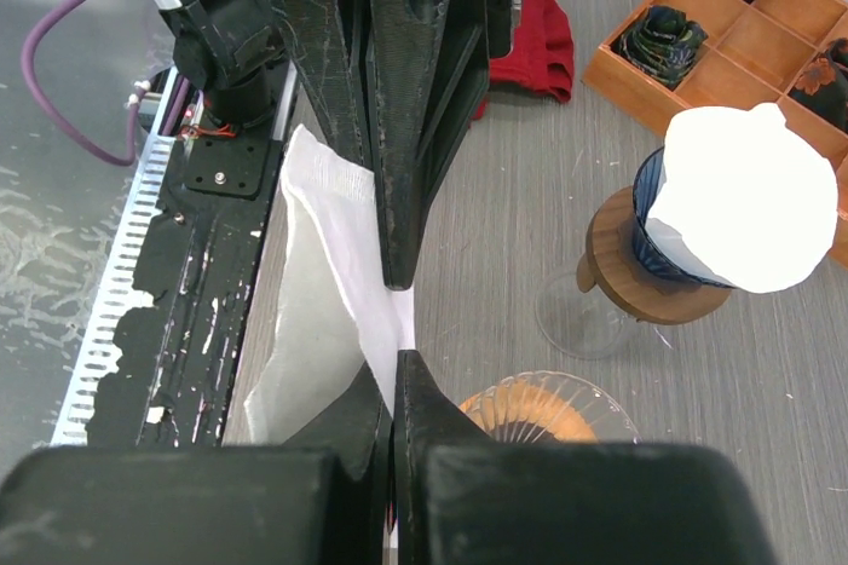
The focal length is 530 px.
Q: Is the breadth of the white paper coffee filter at (743, 212) smaller than 64 mm?
A: no
